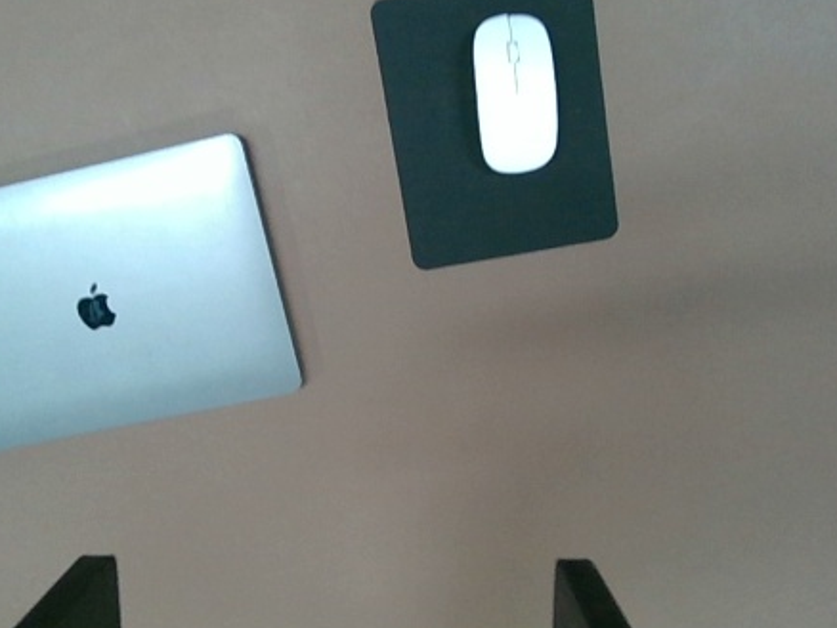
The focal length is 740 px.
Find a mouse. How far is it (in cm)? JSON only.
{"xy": [515, 60], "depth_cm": 53.8}
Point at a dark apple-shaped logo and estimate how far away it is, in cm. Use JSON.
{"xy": [94, 308], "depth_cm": 60.4}
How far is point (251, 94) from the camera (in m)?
0.573
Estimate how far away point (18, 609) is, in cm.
68.2
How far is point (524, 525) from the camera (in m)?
0.650
